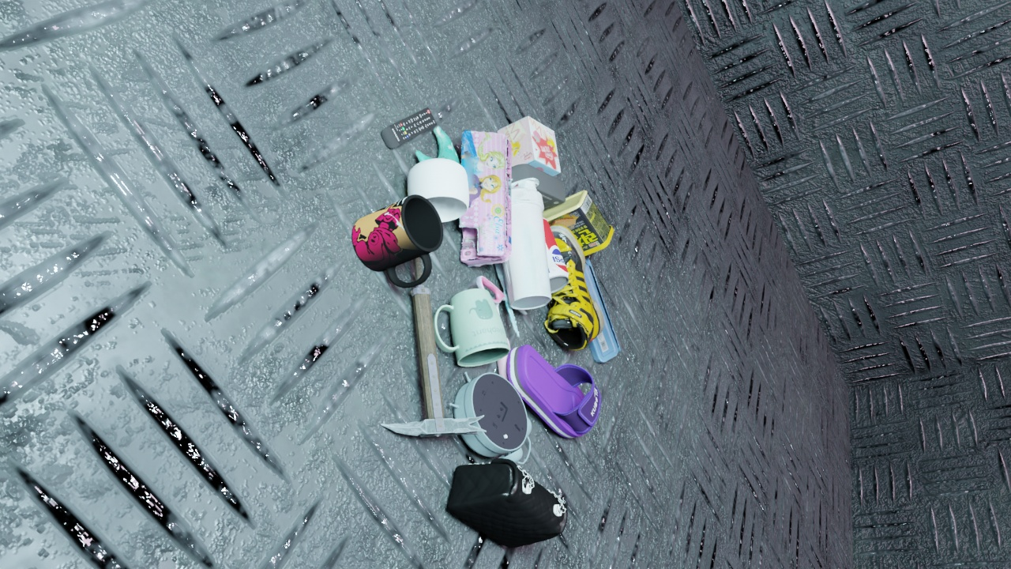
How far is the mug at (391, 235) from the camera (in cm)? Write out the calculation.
Edge pixels: (409, 195), (409, 288)
Physical size across the view ≈ 12.9 cm
Apparent size = 288 − 195 = 93 px
Focal length ≈ 720 px
Distance = focal length × physical size / apparent size = 720 × 12.9 / 93 = 99.9 cm
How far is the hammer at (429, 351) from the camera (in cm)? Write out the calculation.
Edge pixels: (421, 284), (421, 436)
Physical size across the view ≈ 21.8 cm
Apparent size = 436 − 284 = 152 px
Distance = focal length × physical size / apparent size = 720 × 21.8 / 152 = 103.3 cm
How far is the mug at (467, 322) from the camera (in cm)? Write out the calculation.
Edge pixels: (458, 292), (481, 366)
Physical size across the view ≈ 11.8 cm
Apparent size = √((481 − 458)² + (366 − 292)²) = 77 px
Distance = focal length × physical size / apparent size = 720 × 11.8 / 77 = 110.3 cm
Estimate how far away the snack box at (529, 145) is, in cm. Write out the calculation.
Edge pixels: (498, 132), (555, 132)
Physical size across the view ≈ 11.0 cm
Apparent size = 555 − 498 = 57 px
Distance = focal length × physical size / apparent size = 720 × 11.0 / 57 = 138.9 cm
